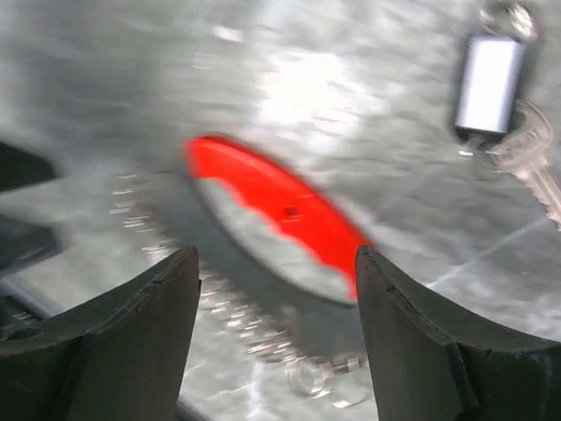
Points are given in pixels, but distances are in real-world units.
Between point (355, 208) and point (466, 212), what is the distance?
4.6 cm

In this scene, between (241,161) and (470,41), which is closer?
(470,41)

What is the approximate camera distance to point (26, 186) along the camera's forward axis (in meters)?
0.23

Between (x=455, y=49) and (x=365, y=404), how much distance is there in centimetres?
18.5

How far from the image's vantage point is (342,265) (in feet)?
0.65

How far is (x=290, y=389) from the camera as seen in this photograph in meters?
0.25

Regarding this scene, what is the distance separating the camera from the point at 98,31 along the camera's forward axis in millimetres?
211

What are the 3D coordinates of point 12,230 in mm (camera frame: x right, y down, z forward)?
(-103, 8, 164)

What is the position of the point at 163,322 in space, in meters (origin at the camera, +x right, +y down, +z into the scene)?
(-0.030, 0.028, 0.109)

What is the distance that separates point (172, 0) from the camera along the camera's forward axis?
0.18 m

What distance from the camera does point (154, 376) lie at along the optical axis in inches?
4.05

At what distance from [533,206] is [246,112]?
0.12 meters

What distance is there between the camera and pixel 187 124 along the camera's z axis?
20.9 cm

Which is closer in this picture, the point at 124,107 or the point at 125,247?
the point at 124,107

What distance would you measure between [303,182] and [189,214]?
74mm

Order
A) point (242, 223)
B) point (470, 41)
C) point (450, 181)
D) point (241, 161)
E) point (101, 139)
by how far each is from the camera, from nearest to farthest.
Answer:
point (470, 41)
point (450, 181)
point (241, 161)
point (242, 223)
point (101, 139)

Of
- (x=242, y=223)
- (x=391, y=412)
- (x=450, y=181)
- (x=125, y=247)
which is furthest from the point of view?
(x=125, y=247)

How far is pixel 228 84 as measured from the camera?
0.19 metres

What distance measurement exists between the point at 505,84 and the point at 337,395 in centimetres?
18.3

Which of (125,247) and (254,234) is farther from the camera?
(125,247)

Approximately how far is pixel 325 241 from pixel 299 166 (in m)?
0.04

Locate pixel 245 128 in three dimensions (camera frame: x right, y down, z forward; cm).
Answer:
(-1.6, -3.8, 19.5)

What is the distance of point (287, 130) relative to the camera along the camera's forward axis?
186 mm
